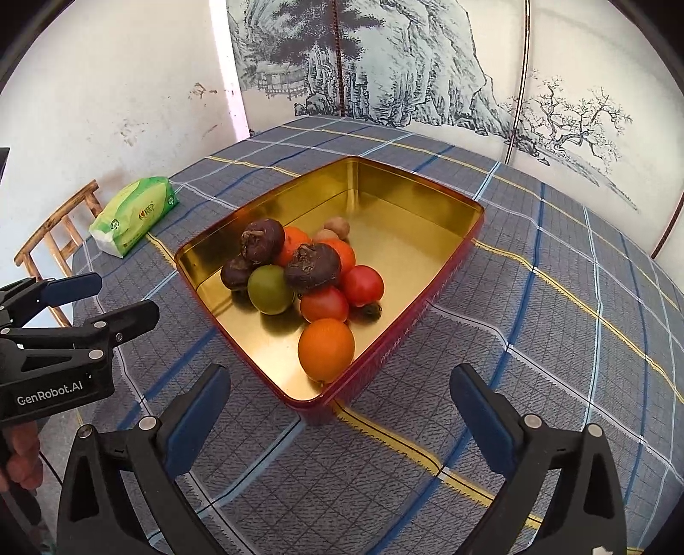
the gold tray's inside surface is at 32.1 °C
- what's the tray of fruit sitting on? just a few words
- a table with a checked cloth
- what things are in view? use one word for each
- tray, fruit, tablecloth, packet, chair, grippers, mural
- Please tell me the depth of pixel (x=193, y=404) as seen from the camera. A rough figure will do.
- 0.07 metres
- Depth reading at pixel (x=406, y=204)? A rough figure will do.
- 0.29 metres
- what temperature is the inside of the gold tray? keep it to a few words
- 32.1 °C
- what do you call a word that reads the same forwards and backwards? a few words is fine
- a palindrome
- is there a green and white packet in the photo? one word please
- yes
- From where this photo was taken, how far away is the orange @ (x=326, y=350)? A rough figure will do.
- 0.15 metres
